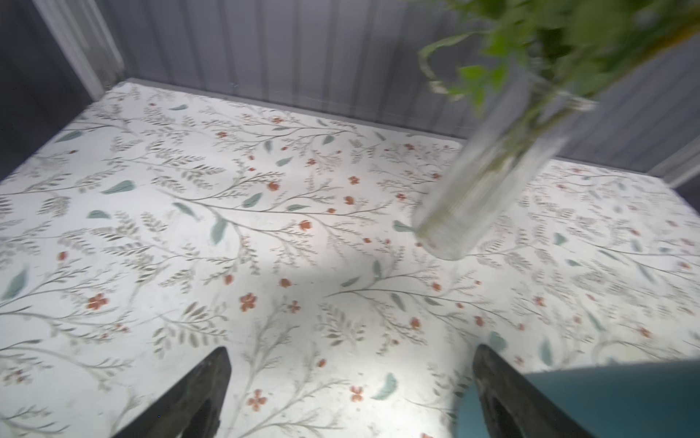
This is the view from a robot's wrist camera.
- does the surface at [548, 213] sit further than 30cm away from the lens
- yes
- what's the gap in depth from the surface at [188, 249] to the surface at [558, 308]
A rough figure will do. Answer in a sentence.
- Taking the surface at [188, 249] as the reference, the surface at [558, 308] is farther away by 4cm.
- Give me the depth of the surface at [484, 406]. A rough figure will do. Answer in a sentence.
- Along the camera's viewing axis, the surface at [484, 406] is 9cm out.
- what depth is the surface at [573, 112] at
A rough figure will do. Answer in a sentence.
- The distance from the camera to the surface at [573, 112] is 18cm.
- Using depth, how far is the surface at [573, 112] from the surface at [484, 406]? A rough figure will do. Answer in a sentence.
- The straight-line distance between the surface at [573, 112] and the surface at [484, 406] is 20cm.
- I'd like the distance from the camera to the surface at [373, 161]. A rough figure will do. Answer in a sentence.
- Measured from the camera, the surface at [373, 161] is 41cm away.
